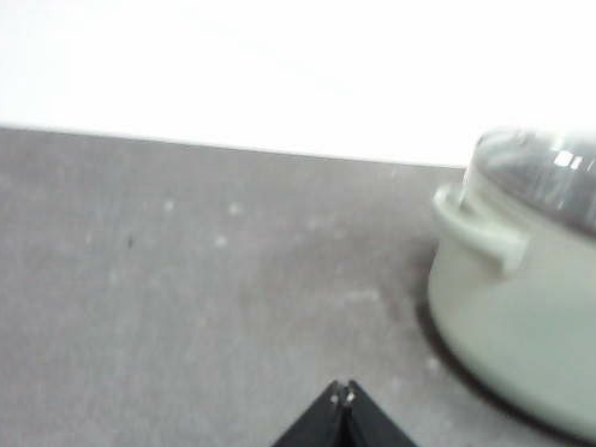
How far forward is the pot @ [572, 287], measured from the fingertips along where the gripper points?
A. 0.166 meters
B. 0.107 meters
A.
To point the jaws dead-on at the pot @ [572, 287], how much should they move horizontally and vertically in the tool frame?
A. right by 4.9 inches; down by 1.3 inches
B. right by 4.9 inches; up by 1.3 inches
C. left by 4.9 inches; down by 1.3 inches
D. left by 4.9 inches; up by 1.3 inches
A.
